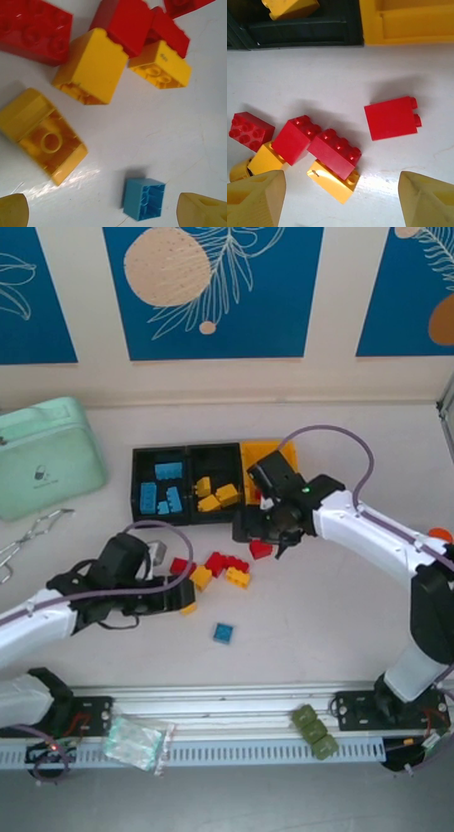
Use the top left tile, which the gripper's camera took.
Aligning the TCP with the tipped yellow lego near <40, 135> requires a shift to the left.
Aligning the TCP with the single blue lego near <143, 198> requires a shift to the right.
Projected onto the approach axis, the distance from the fingertips to the single blue lego near <143, 198> comes to 0.076m.
The depth of the tipped yellow lego near <40, 135> is 0.127m.
